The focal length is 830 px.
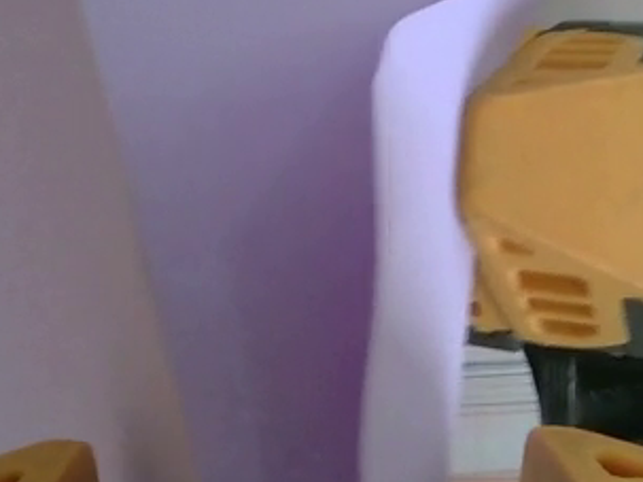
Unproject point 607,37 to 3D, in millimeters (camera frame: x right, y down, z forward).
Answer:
(49, -35, 140)

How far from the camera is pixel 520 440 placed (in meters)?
0.77

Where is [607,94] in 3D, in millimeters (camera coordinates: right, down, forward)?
(37, -19, 108)

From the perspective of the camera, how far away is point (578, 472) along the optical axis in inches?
3.19

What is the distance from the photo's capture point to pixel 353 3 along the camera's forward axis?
87 mm

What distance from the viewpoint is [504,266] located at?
0.396ft

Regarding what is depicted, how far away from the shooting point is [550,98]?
0.347 ft

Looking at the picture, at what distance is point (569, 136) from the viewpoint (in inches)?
4.22

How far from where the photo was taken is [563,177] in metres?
0.11

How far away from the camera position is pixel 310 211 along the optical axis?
86mm

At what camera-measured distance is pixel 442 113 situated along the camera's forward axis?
0.10 metres

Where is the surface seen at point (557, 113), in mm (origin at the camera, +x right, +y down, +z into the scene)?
(30, -16, 106)
